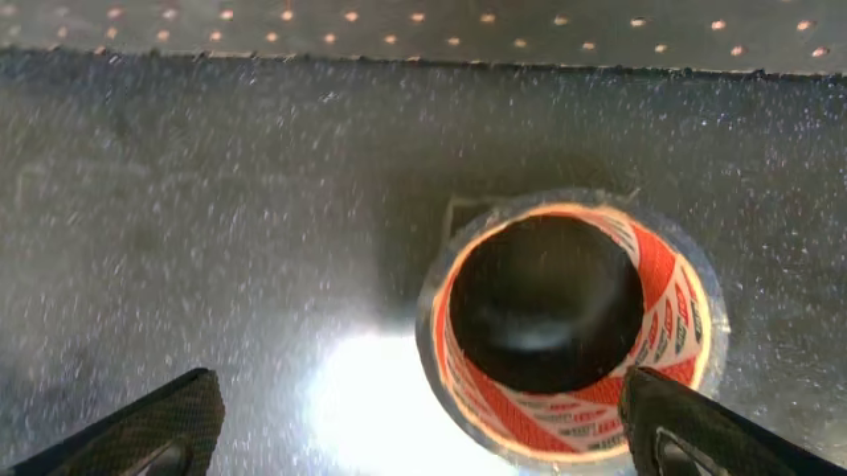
my fingertips and the tape roll at column 668, row 332, less than 130 millimetres apart? (Y/N)
=> Y.
